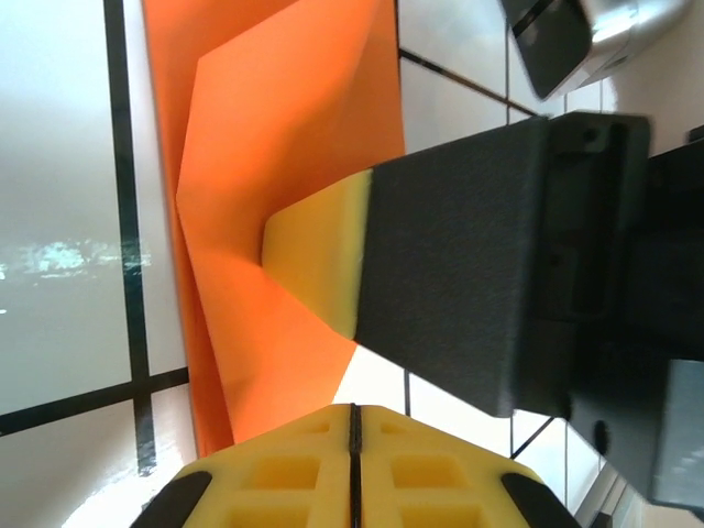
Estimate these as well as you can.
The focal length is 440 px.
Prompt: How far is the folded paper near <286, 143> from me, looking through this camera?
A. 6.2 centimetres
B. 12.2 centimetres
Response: B.

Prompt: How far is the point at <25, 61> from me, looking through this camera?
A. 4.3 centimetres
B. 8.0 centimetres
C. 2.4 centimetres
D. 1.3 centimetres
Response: B.

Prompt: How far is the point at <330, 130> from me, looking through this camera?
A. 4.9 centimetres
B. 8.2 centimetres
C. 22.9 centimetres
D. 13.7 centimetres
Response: D.

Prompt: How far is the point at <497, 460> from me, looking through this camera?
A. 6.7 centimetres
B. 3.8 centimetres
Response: A.

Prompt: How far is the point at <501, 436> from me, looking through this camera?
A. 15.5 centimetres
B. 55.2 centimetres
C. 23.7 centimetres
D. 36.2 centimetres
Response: C.

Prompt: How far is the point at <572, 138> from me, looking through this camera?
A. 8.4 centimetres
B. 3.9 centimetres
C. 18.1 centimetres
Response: A.

